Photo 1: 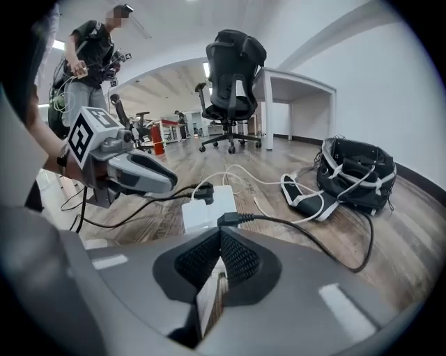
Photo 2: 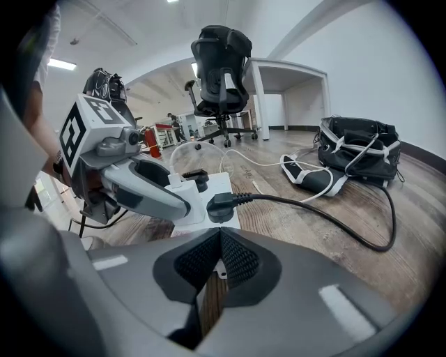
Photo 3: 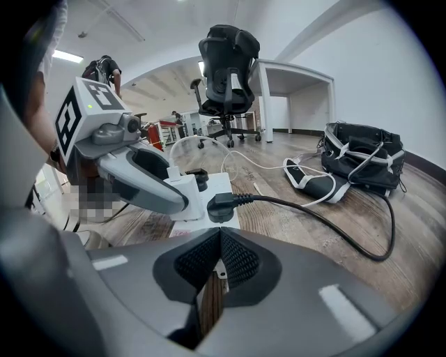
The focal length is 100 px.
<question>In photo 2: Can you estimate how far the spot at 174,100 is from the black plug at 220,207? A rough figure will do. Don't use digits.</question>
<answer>Two hundred sixty-eight inches</answer>
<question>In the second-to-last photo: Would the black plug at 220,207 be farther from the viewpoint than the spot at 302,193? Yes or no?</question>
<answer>No</answer>
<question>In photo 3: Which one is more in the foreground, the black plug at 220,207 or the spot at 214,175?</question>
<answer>The black plug at 220,207</answer>
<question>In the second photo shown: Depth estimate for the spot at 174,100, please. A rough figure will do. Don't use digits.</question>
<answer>One hundred eighty-eight inches</answer>
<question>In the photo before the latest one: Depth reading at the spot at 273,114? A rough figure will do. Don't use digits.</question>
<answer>Eighty-two inches</answer>
